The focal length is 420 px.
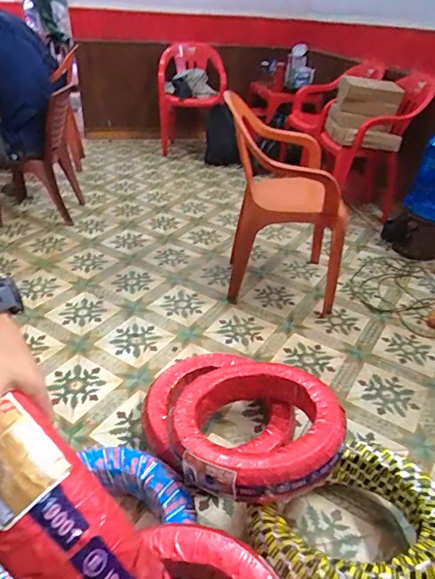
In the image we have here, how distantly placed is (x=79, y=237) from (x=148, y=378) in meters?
1.036

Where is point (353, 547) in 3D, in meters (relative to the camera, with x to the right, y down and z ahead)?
(0.313, 0.594, 0.973)

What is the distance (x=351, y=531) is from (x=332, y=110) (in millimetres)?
2038

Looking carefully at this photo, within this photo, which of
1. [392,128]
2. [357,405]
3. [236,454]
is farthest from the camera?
[392,128]

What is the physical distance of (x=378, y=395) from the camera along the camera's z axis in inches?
52.78

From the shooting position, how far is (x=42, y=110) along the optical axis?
1.918 meters

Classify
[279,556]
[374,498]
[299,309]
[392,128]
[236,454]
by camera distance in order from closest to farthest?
1. [279,556]
2. [236,454]
3. [374,498]
4. [299,309]
5. [392,128]

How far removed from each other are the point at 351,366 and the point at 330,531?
0.573m

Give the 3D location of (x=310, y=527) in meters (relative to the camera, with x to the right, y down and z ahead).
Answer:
(0.221, 0.569, 1.008)

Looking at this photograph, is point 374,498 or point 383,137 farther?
point 383,137

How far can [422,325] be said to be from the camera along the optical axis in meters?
1.615

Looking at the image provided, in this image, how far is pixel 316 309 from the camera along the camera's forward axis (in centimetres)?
167.9

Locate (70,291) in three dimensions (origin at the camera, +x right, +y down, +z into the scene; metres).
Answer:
(-0.605, 0.009, 1.736)

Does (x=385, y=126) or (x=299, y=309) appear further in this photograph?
(x=385, y=126)

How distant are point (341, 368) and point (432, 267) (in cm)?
79.1

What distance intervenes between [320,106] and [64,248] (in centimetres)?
169.6

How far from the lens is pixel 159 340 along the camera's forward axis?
1.524 m

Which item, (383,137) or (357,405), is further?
(383,137)

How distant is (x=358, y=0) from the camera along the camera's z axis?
0.603 m

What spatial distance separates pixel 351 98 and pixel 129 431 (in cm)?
175.3

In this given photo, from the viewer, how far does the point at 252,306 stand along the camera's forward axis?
1.692 metres

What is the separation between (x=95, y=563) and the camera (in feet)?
1.187

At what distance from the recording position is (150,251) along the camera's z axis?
2043 mm
